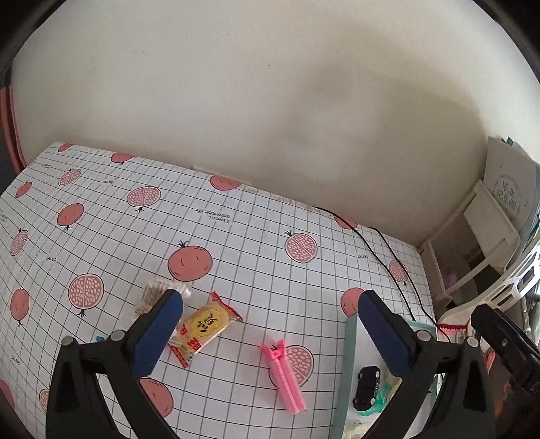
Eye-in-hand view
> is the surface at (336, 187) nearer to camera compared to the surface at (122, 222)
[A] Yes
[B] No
B
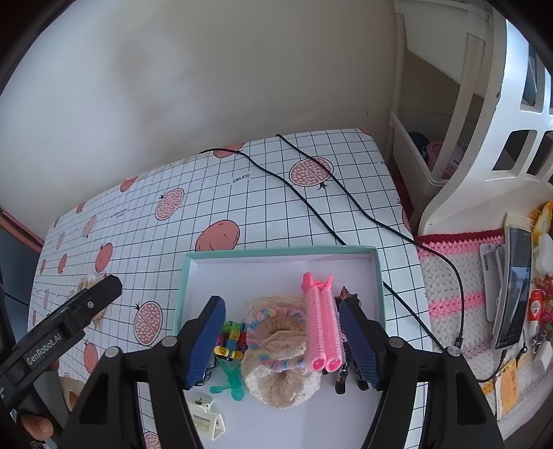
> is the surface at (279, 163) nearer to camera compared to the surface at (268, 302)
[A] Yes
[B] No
B
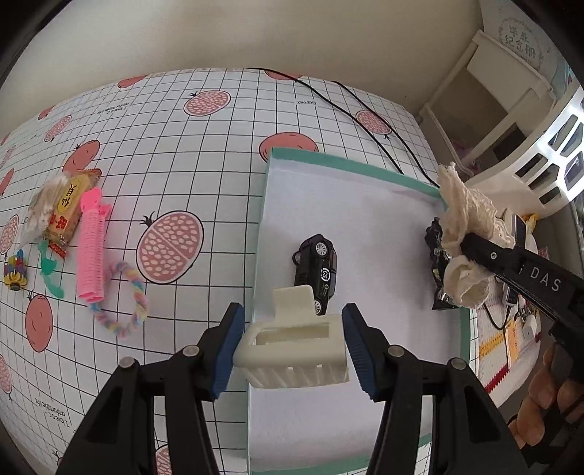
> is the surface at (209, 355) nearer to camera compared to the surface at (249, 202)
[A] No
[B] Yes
B
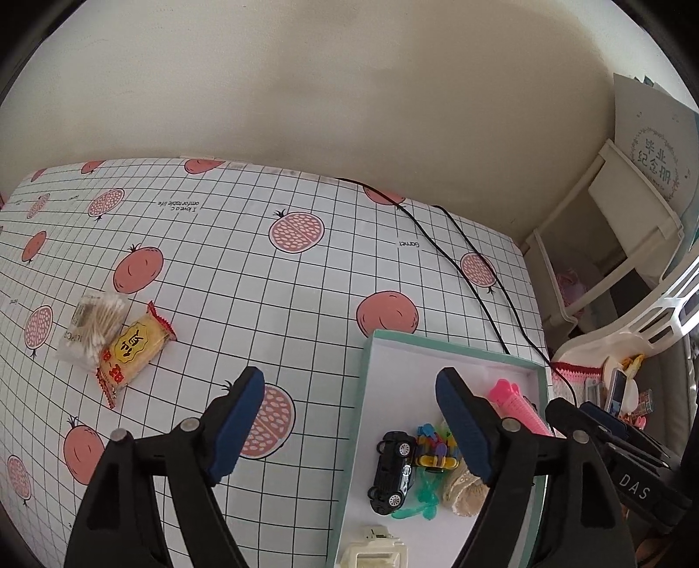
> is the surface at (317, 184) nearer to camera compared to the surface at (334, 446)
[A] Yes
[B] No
B
